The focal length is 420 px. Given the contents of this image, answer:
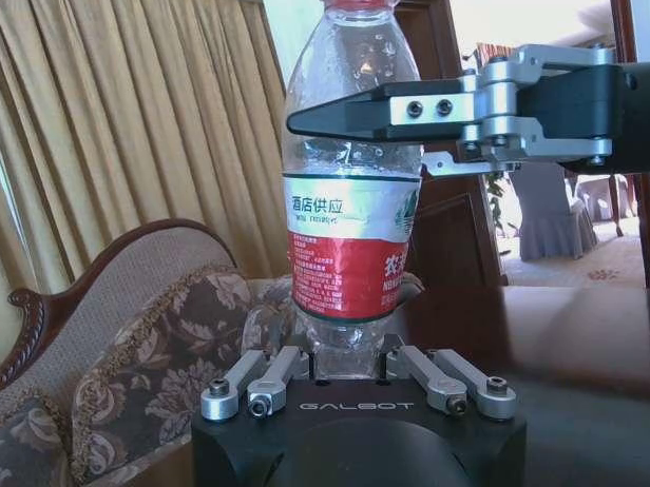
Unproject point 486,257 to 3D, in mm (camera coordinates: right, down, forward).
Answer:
(997, 88, 2556)

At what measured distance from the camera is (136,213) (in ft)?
7.136

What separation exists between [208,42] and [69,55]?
822mm

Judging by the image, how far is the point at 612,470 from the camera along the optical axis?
0.309 meters

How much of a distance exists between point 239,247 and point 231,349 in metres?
1.188

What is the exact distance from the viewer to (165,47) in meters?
2.347

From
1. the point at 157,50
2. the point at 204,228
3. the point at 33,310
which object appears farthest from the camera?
the point at 157,50

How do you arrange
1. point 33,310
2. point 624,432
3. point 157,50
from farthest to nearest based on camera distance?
1. point 157,50
2. point 33,310
3. point 624,432

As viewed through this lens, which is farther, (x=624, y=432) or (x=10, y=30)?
(x=10, y=30)

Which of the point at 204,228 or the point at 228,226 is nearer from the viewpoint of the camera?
the point at 204,228

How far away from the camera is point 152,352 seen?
1336 mm

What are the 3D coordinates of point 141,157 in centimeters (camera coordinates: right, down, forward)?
(-98.0, -46.0, 221.2)

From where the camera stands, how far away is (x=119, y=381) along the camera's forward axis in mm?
1252

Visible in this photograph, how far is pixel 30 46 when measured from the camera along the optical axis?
1.885 metres

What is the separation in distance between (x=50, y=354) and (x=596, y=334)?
1.539 meters

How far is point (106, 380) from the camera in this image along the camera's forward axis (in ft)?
4.064

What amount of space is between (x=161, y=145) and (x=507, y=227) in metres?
2.837

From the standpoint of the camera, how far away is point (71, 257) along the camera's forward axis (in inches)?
75.72

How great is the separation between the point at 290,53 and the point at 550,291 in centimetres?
205.2

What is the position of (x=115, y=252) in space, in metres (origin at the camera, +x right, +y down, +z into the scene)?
(-0.796, 0.034, 1.566)

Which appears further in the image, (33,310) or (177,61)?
(177,61)

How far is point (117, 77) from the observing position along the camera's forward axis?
2.153 meters

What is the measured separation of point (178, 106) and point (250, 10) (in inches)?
36.03
